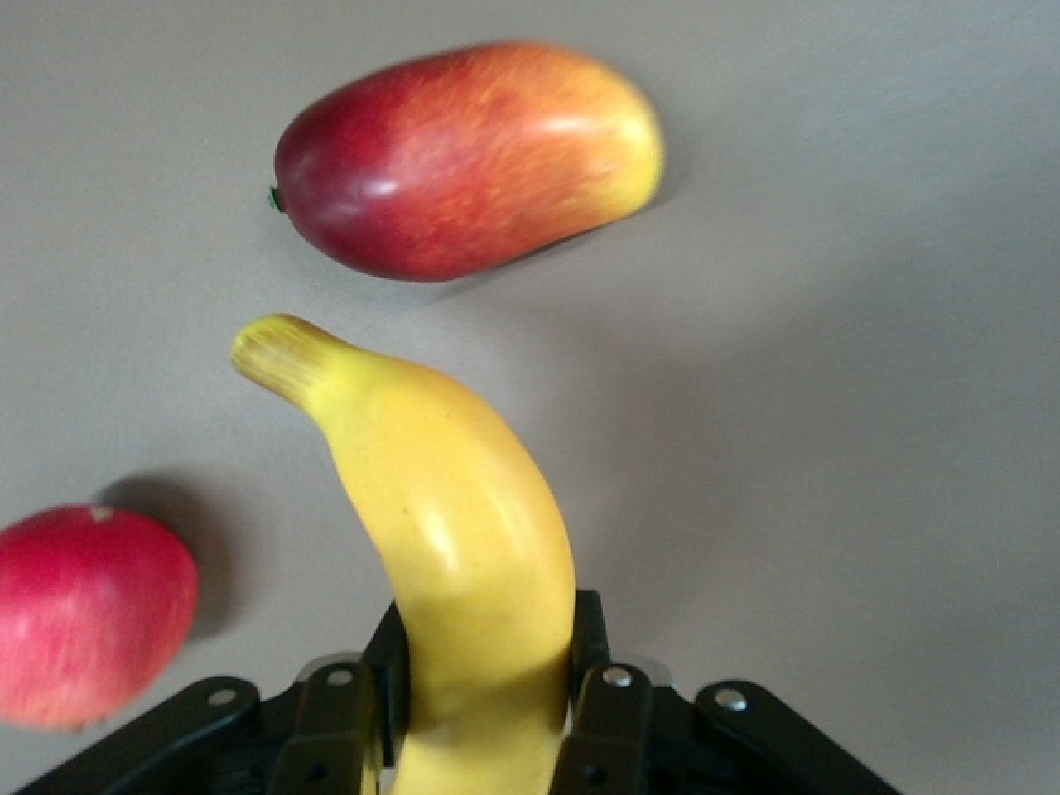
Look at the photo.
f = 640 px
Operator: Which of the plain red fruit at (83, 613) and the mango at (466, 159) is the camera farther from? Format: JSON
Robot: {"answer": "plain red fruit"}
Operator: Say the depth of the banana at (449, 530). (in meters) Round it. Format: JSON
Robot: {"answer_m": 0.13}
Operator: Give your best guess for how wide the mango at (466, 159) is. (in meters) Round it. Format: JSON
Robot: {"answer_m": 0.06}
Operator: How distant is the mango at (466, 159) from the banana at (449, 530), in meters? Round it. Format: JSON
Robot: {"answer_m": 0.11}
